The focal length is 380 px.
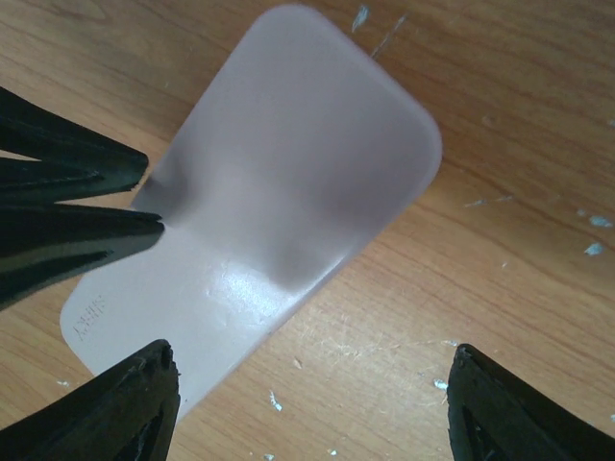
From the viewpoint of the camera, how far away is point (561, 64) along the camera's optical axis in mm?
111

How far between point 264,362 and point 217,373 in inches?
1.30

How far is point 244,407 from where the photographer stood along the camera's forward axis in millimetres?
175

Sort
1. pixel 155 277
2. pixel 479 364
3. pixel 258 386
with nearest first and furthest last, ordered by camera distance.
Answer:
pixel 479 364 → pixel 155 277 → pixel 258 386

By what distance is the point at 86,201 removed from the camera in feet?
0.55

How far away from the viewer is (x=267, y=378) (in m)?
0.17

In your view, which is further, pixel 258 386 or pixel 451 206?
pixel 258 386

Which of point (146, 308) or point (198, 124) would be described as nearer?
point (198, 124)

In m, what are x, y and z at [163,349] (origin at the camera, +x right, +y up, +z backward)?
(-0.034, -0.029, -0.089)

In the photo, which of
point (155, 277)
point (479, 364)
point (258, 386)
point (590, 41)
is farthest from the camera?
point (258, 386)

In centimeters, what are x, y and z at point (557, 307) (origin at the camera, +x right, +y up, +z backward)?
(8.4, -2.7, -12.5)

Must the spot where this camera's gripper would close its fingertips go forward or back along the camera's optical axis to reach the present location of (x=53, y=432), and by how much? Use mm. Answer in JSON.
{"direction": "back", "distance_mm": 41}

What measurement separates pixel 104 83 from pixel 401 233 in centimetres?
14.0

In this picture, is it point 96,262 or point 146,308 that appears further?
point 146,308

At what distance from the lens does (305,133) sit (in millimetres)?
108

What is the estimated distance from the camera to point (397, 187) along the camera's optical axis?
103mm

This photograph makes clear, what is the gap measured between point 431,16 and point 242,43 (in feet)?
0.20

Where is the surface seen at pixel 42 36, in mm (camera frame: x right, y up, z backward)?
(-117, 85, -165)

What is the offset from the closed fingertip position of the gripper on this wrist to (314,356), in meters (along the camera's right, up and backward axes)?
(0.002, -0.021, -0.062)

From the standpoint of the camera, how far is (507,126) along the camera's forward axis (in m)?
0.12

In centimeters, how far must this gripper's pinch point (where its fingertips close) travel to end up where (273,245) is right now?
3.8

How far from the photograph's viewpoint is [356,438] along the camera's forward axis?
0.526 feet

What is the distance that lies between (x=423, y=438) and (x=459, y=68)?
140 mm

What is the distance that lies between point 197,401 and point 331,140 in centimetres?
11.1

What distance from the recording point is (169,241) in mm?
132

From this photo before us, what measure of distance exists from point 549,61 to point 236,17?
106 mm

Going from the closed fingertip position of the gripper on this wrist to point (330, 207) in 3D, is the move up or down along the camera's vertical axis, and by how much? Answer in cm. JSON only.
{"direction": "up", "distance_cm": 3.9}
